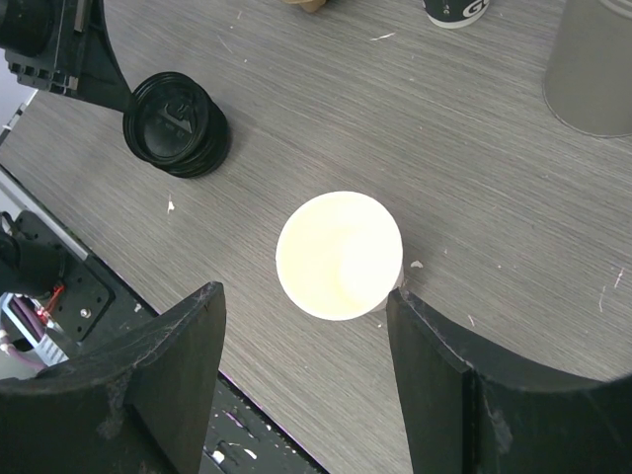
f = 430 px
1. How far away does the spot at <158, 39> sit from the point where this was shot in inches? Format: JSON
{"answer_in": 21.8}
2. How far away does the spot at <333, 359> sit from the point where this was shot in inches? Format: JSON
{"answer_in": 15.1}
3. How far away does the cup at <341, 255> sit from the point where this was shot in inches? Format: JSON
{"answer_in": 13.4}
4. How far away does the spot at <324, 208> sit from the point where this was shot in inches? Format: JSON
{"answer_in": 12.0}
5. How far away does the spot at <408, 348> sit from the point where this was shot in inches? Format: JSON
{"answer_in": 4.5}
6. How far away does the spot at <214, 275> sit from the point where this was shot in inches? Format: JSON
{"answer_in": 17.5}
